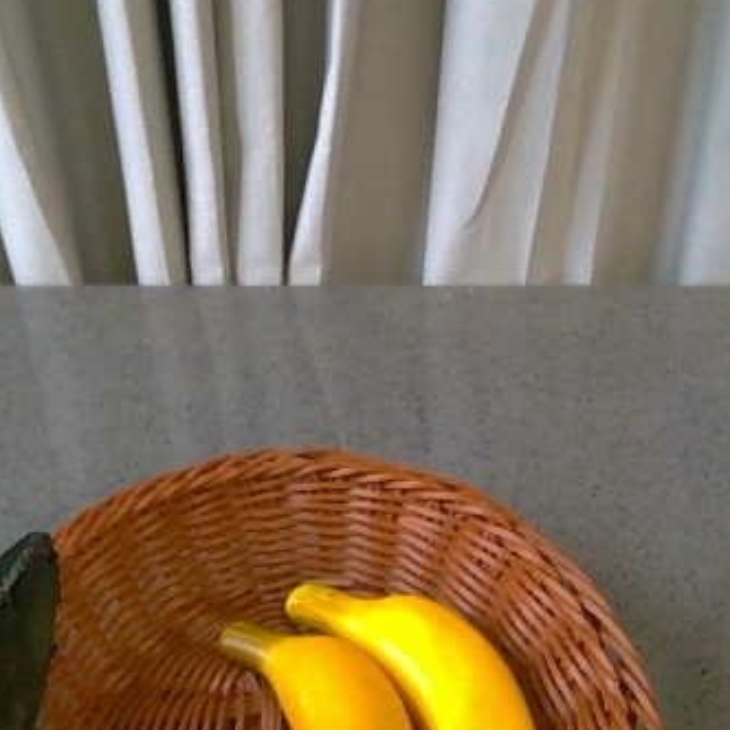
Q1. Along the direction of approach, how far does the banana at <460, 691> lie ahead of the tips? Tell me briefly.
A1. About 13 cm.

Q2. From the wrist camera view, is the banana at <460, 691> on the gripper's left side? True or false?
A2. False.

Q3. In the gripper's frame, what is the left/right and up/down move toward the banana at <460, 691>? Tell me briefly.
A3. You'd move 3 cm right and 18 cm down.

